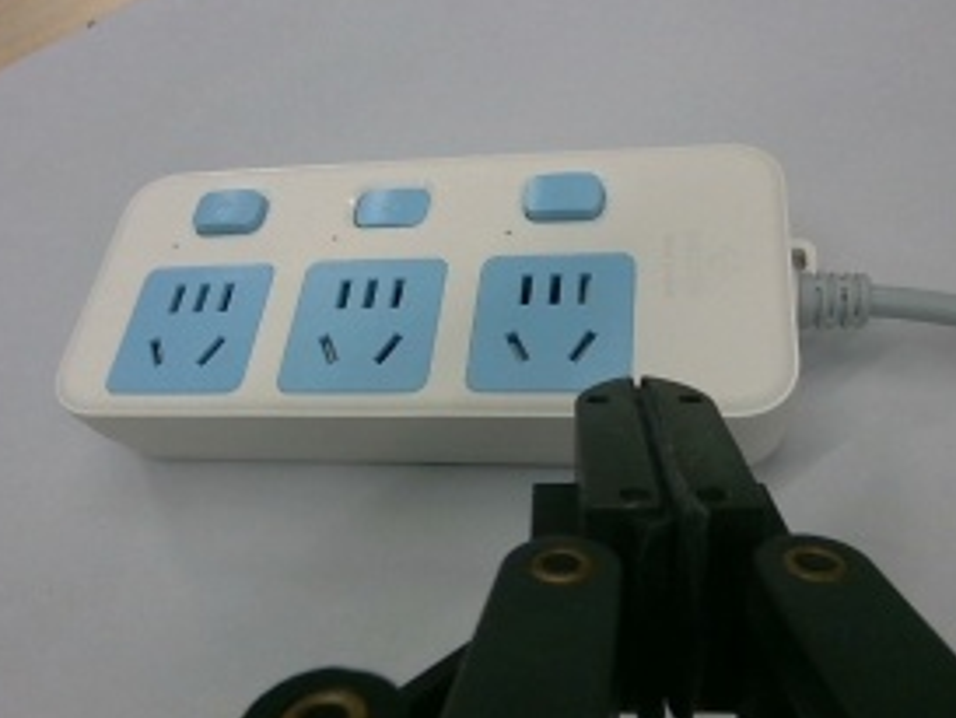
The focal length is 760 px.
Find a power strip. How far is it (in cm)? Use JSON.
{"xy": [358, 309], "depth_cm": 16.9}
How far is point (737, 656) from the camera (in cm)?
7.9
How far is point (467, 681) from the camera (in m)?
0.057
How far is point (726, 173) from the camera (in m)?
0.173
